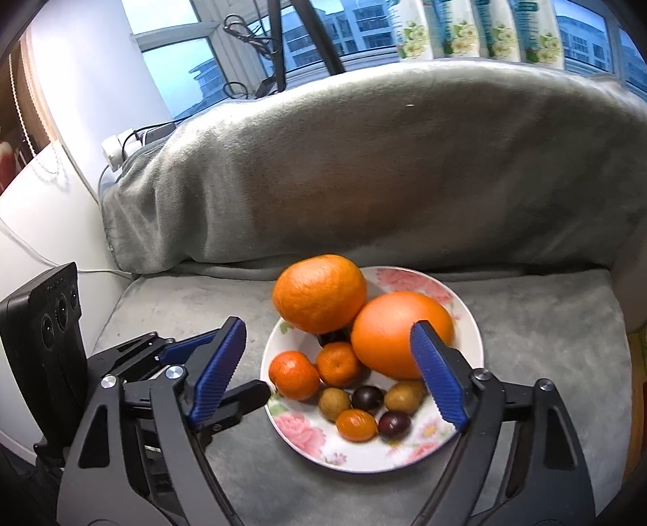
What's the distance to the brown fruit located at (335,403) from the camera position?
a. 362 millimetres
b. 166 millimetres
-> b. 166 millimetres
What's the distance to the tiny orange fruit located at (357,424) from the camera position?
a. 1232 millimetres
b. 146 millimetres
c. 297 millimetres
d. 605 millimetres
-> b. 146 millimetres
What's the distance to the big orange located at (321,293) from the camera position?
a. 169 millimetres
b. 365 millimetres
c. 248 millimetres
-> a. 169 millimetres
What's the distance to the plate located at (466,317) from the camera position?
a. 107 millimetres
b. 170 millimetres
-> b. 170 millimetres
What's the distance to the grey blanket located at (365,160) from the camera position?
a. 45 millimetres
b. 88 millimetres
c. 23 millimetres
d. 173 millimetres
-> d. 173 millimetres
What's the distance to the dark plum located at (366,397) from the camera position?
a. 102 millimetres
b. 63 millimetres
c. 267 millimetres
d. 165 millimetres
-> d. 165 millimetres
